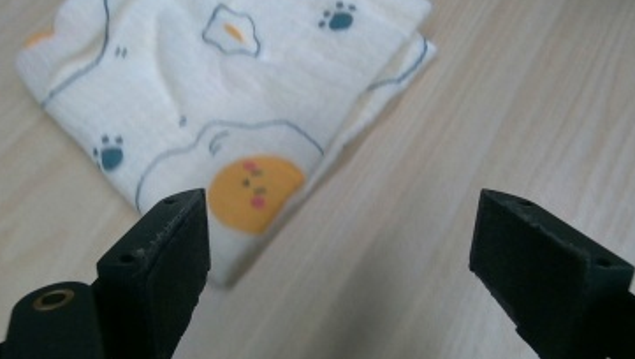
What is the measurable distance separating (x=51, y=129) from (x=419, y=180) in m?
0.17

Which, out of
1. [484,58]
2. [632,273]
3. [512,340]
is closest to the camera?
[632,273]

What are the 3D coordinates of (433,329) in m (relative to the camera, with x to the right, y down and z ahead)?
(0.042, 0.054, 0.137)

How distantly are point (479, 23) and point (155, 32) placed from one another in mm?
161

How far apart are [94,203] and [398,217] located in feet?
0.43

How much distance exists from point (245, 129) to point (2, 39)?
0.527 feet

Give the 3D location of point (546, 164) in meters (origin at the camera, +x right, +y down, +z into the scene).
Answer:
(0.095, -0.006, 0.161)

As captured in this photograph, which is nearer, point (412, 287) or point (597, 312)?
point (597, 312)

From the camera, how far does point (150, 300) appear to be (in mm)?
66

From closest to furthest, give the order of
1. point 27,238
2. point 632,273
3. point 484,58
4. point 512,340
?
1. point 632,273
2. point 512,340
3. point 27,238
4. point 484,58

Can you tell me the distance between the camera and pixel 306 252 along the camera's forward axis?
0.15m

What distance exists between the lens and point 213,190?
15.2 centimetres

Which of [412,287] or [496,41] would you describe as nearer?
[412,287]

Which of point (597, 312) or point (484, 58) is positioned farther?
point (484, 58)

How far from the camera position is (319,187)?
16.2 cm

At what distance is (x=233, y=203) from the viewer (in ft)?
0.49

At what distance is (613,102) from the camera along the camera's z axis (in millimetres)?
171

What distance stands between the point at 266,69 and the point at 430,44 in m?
0.08

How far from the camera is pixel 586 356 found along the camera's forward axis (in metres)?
0.07

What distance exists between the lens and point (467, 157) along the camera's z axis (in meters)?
0.16

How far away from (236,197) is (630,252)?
0.496 feet

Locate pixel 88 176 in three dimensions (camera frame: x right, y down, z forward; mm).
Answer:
(-104, -1, 170)

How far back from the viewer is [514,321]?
3.33 inches
